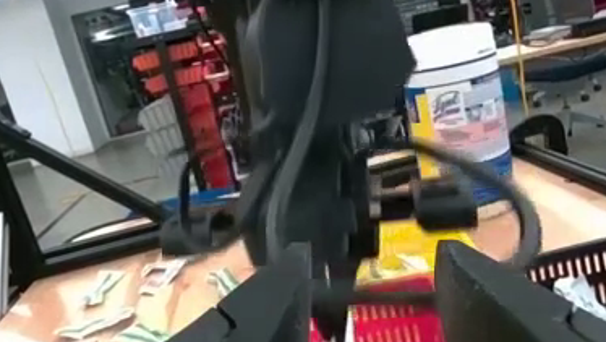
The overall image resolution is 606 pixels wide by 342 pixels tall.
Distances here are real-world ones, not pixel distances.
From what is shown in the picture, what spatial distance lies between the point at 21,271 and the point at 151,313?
0.280 metres

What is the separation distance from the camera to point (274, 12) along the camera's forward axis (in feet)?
0.657

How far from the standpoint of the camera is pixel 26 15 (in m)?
4.510

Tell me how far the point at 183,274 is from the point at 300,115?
1.562 ft

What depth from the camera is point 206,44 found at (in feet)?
8.029

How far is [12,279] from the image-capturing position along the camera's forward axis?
0.720 metres

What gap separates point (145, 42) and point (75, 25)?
2.371m

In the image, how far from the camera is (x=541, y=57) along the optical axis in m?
2.256

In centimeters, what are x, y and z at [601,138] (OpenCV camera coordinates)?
(178.8, -19.4, 307.4)

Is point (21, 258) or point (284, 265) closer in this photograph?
point (284, 265)

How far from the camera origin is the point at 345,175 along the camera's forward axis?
0.232 m

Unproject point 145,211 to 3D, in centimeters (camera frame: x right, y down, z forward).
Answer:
(-21.9, 5.6, 73.8)

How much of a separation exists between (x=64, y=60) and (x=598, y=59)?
13.518 feet

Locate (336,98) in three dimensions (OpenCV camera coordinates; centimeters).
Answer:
(1.3, -2.9, 20.9)

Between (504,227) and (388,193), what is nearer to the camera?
(388,193)

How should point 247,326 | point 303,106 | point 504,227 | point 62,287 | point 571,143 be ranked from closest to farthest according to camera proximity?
1. point 247,326
2. point 303,106
3. point 504,227
4. point 62,287
5. point 571,143

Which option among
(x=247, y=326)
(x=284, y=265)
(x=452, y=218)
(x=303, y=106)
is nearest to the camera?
(x=247, y=326)

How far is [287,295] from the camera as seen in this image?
7.9cm

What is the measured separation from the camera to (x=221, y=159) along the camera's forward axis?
273.1 cm

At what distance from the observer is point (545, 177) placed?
66.1cm

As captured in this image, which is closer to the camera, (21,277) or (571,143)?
(21,277)

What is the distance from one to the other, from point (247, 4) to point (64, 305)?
0.525 metres

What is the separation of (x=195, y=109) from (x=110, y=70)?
2.358 m
